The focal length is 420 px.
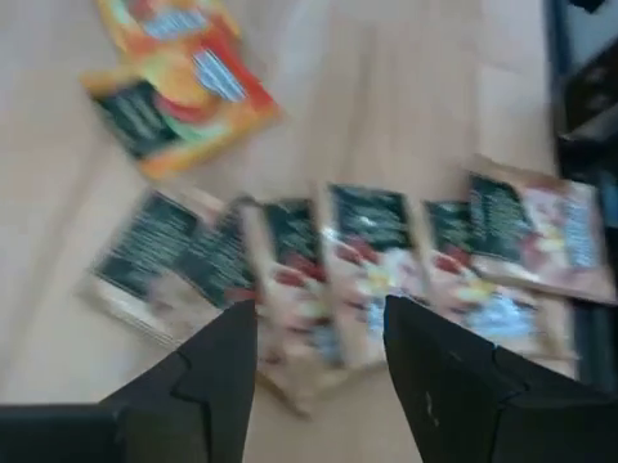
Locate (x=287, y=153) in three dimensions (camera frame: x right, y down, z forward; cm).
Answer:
(-1.1, -3.8, 20.5)

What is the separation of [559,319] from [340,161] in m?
0.124

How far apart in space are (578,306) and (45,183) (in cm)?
24.9

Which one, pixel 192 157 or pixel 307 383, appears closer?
pixel 307 383

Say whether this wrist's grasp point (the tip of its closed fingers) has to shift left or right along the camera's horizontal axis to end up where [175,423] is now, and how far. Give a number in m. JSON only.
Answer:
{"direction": "left", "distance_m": 0.018}

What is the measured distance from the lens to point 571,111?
22.7 centimetres

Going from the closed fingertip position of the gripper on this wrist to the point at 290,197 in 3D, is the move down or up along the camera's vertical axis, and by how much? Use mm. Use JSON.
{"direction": "up", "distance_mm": 36}

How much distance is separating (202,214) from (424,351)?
0.123 meters

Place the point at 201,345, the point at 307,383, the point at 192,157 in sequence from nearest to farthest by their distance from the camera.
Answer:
the point at 201,345
the point at 307,383
the point at 192,157

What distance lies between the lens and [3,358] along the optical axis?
147 millimetres

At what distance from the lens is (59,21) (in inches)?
8.37

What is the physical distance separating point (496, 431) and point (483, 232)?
155 mm

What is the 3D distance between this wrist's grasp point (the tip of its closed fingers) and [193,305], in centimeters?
7.0

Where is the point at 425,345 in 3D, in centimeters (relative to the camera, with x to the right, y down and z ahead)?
(2.3, 2.2, 8.3)

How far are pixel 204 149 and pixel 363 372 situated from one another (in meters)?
0.123

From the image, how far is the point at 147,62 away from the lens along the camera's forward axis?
8.20 inches

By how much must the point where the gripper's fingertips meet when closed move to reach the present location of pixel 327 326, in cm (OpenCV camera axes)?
(0.5, 1.5, 4.8)

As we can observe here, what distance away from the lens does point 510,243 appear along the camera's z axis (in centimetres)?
20.5

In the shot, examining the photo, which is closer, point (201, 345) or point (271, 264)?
point (201, 345)

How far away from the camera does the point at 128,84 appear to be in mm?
201

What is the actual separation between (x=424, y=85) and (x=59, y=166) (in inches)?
7.64

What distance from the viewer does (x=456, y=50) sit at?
10.08 inches

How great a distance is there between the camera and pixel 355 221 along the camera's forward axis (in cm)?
18.2

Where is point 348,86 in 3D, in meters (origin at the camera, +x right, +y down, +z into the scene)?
(0.021, -0.079, 0.229)

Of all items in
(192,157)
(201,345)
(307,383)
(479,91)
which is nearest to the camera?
(201,345)

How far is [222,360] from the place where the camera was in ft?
0.230

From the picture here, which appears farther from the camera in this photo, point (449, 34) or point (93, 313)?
point (449, 34)
